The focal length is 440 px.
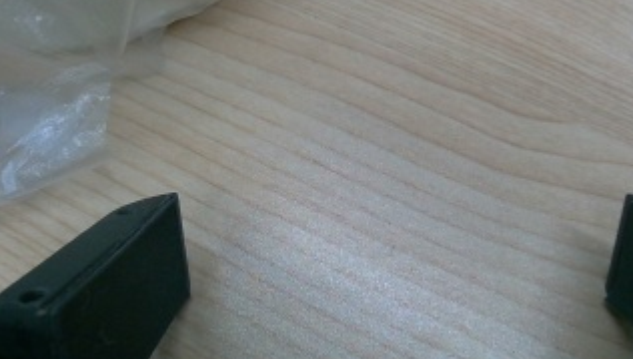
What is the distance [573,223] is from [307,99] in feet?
0.24

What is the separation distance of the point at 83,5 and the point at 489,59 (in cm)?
10.1

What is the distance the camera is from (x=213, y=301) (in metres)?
0.10

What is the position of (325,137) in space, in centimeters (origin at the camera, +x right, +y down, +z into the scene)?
(0.3, -1.1, 11.5)

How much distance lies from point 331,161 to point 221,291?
4.1 centimetres

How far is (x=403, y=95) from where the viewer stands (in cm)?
11.8

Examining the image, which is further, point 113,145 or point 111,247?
point 113,145

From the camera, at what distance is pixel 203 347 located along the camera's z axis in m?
0.10

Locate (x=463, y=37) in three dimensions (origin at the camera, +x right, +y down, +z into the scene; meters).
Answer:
(0.044, -0.042, 0.125)

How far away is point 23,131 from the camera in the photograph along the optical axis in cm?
10.3

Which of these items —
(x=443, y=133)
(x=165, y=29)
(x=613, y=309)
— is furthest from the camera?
(x=165, y=29)

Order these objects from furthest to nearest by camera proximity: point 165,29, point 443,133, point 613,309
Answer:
point 165,29
point 443,133
point 613,309

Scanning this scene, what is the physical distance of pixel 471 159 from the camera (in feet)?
0.35

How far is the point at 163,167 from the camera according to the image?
115mm

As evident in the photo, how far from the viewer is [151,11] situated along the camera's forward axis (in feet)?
0.40

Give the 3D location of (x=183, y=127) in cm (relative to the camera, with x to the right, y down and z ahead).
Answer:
(-3.5, -1.4, 12.0)

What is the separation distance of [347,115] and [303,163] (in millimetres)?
18

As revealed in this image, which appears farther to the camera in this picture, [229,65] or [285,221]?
[229,65]

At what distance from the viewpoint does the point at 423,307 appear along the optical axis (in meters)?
0.09

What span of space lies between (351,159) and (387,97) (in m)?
0.02

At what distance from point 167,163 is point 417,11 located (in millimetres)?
85

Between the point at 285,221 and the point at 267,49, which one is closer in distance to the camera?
the point at 285,221

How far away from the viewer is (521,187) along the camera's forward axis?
104mm
